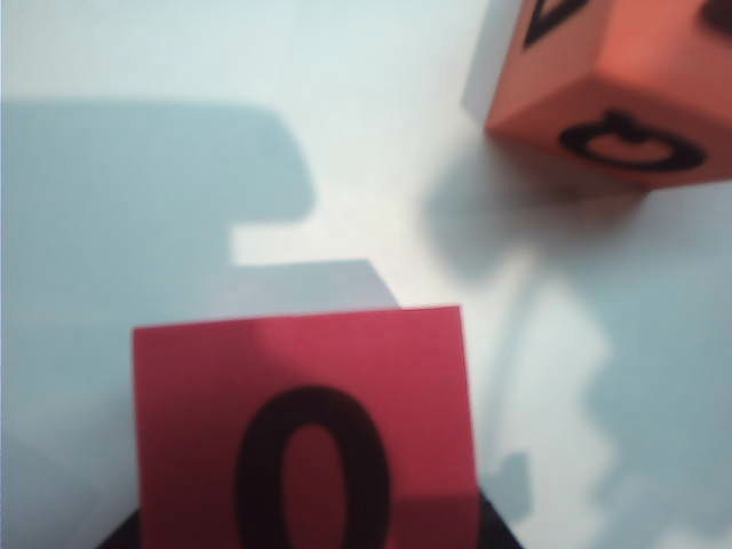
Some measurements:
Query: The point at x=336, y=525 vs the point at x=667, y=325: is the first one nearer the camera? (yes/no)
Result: yes
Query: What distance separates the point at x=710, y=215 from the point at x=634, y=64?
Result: 3.2 inches
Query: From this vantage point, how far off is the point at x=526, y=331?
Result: 5.6 inches
